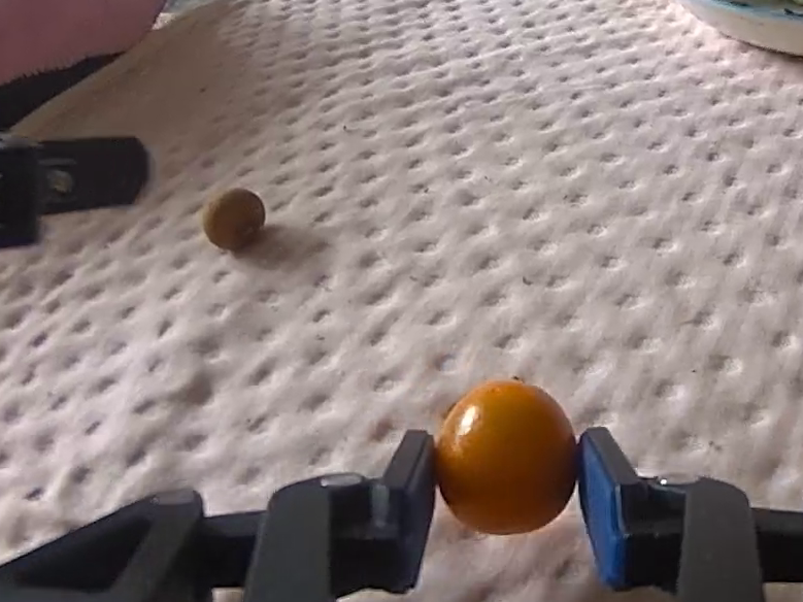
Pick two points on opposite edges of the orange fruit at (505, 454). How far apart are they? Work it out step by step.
Real size ~ 2.7 cm
Endpoints: (502, 381), (509, 534)
Size in pixels = sqrt((509 - 502)**2 + (534 - 381)**2) = 153 px
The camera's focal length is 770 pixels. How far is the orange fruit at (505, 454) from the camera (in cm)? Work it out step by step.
Distance from the camera = focal length * real size / size in pixels = 770 * 2.7 / 153 = 13.6 cm
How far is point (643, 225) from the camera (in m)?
0.267
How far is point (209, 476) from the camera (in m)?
0.199
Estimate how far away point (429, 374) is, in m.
0.223
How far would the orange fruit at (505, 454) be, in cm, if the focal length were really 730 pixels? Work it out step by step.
Distance from the camera = focal length * real size / size in pixels = 730 * 2.7 / 153 = 12.9 cm
